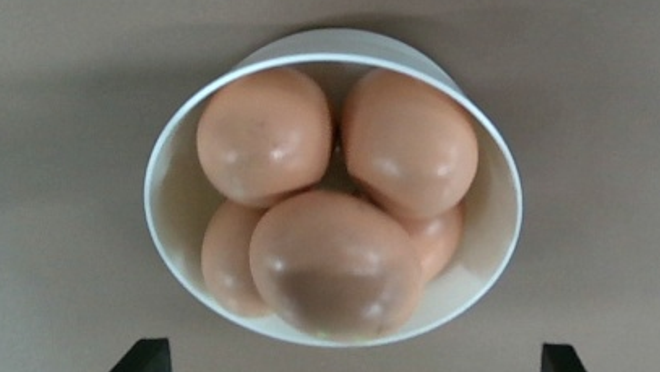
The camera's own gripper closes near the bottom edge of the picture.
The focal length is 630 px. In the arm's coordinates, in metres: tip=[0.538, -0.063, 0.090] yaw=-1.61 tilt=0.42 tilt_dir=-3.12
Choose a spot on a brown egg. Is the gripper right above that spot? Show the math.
Brown egg: pixel (336, 267)
Going straight down, the gripper lands at: (362, 311)
Gap right in the image ≈ -0.007 m
Gap up in the image ≈ 0.014 m
Image right, in the arm's axes = (cos(yaw), sin(yaw)) = (cos(-1.61), sin(-1.61)) = (-0.039, -0.999)
Image up, in the arm's axes = (-sin(yaw), cos(yaw)) = (0.999, -0.039)
Move = gap right · image right + gap up · image up = -0.007 · (-0.039, -0.999) + 0.014 · (0.999, -0.039) = (0.014, 0.006) m
Target = tip + move = (0.538, -0.063) + (0.014, 0.006) = (0.552, -0.057) m
Distance to move = √(0.014² + 0.006²) = 0.015 m
Lined up (within 0.02 m)? 0.015 < 0.02, so yes
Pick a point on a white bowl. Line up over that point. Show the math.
White bowl: pixel (336, 56)
Going straight down, the gripper lands at: (362, 311)
Gap right in the image ≈ -0.005 m
Gap up in the image ≈ 0.064 m
Image right, in the arm's axes = (cos(yaw), sin(yaw)) = (cos(-1.61), sin(-1.61)) = (-0.039, -0.999)
Image up, in the arm's axes = (-sin(yaw), cos(yaw)) = (0.999, -0.039)
Move = gap right · image right + gap up · image up = -0.005 · (-0.039, -0.999) + 0.064 · (0.999, -0.039) = (0.064, 0.002) m
Target = tip + move = (0.538, -0.063) + (0.064, 0.002) = (0.602, -0.061) m
Distance to move = √(0.064² + 0.002²) = 0.064 m
Lined up before the move (within 0.02 m)? 0.064 ≥ 0.02, so no
